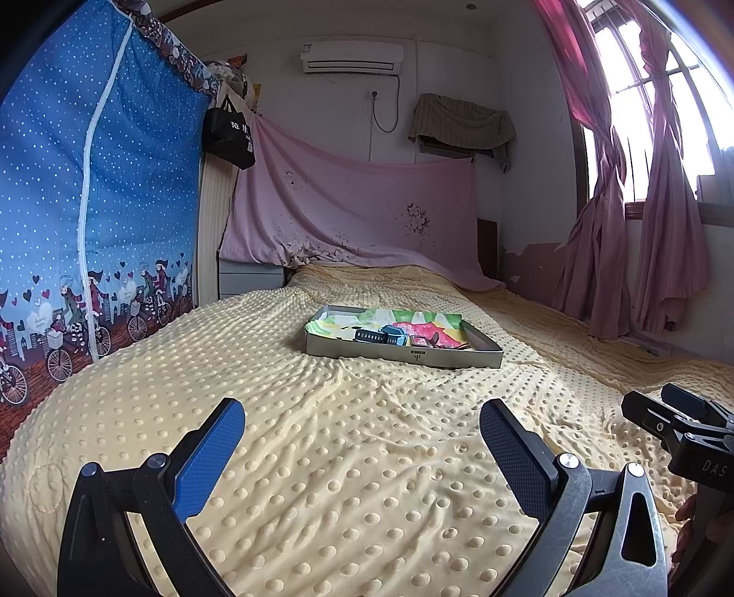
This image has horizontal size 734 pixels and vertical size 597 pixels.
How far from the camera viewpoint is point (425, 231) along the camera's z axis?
6.153 feet

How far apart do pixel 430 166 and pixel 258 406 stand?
2.064 metres

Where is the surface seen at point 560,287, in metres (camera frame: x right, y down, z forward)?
(0.979, -0.163, 1.142)

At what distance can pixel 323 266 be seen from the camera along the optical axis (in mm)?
1552

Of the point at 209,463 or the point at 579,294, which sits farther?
the point at 579,294

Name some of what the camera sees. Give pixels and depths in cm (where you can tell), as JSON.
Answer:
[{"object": "shallow grey metal tray", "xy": [403, 357], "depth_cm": 45.0}, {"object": "pink sheet", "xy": [349, 215], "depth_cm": 180.3}, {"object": "blue watch", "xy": [396, 332], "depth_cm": 49.7}, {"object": "bedspread", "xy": [357, 459], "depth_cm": 23.1}, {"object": "dark watch band", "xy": [371, 337]}, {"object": "blue fabric wardrobe", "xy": [91, 194]}]

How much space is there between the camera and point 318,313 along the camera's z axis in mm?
613

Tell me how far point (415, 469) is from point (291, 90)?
2.521 m

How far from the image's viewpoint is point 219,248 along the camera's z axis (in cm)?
150.7

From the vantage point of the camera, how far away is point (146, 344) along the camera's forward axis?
1.225 ft

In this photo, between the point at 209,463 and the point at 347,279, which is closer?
the point at 209,463

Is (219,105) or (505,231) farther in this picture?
(505,231)

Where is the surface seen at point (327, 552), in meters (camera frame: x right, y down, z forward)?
(-0.023, 0.151, 0.137)

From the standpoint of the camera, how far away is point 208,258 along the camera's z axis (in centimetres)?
140.6

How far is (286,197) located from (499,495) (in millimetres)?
1883

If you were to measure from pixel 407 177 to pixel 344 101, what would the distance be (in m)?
0.817

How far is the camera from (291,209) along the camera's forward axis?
5.522 ft

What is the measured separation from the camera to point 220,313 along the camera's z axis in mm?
557
